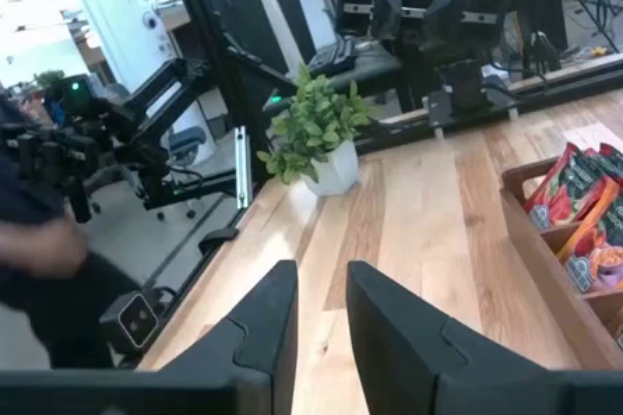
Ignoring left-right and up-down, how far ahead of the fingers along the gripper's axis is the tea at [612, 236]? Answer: 16 cm
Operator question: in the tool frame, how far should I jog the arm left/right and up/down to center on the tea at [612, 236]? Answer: right: 20 cm, down: 7 cm
